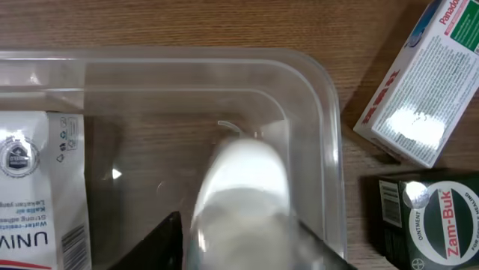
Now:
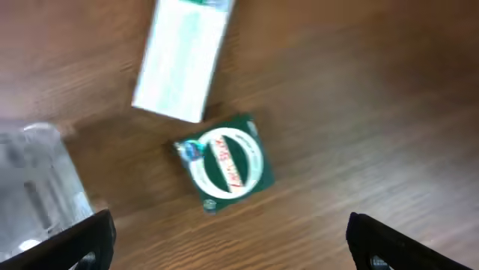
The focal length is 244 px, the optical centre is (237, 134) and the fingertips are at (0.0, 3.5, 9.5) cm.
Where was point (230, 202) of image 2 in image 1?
[440, 267]
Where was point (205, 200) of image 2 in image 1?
[414, 258]
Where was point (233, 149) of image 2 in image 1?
[459, 208]
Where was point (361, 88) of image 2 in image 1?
out of view
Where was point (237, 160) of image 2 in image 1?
[461, 222]
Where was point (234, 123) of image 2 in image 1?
[470, 182]
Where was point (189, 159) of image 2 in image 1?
[412, 205]
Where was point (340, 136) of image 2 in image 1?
out of view
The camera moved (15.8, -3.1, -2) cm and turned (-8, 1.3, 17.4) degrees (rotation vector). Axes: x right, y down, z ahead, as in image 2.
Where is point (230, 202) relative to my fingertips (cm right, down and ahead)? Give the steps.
Match in image 1: (440, 267)
Lens distortion: small
Corrected for the turn = (440, 267) rotated by (8, -1.3, -17.4) degrees = (445, 164)
Disparity in x = 445 − 230 = 215 px
Pixels from centre = 445 − 237 = 208 px
Depth = (focal length × move right − pixels from centre × move ahead) / disparity = (244 × 15.8 − 208 × (-2)) / 215 = (3855.2 − (-416)) / 215 = 4271.2 / 215 = 19.9 cm
Right of the camera = (x − centre x) × depth / focal length = (230 − 237) × 19.9 / 244 = -0.6 cm
Down from the camera = (y − centre y) × depth / focal length = (202 − 134) × 19.9 / 244 = 5.5 cm
Offset = (right, down, depth) − fingertips = (-0.6, 5.5, 19.9) − (0.0, 3.5, 9.5) = (-0.6, 2.0, 10.4) cm
Would the fingertips close on that exact spot? no
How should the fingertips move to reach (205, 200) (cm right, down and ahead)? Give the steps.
Match in image 1: (414, 258)
Lens distortion: small
Corrected for the turn = (414, 258) rotated by (8, -1.3, -17.4) degrees = (421, 164)
Disparity in x = 421 − 205 = 216 px
Pixels from centre = 421 − 237 = 184 px
Depth = (focal length × move right − pixels from centre × move ahead) / disparity = (244 × 15.8 − 184 × (-2)) / 216 = (3855.2 − (-368)) / 216 = 4223.2 / 216 = 19.6 cm
Right of the camera = (x − centre x) × depth / focal length = (205 − 237) × 19.6 / 244 = -2.6 cm
Down from the camera = (y − centre y) × depth / focal length = (200 − 134) × 19.6 / 244 = 5.3 cm
Offset = (right, down, depth) − fingertips = (-2.6, 5.3, 19.6) − (0.0, 3.5, 9.5) = (-2.6, 1.8, 10.1) cm
Would the fingertips close on that exact spot? no
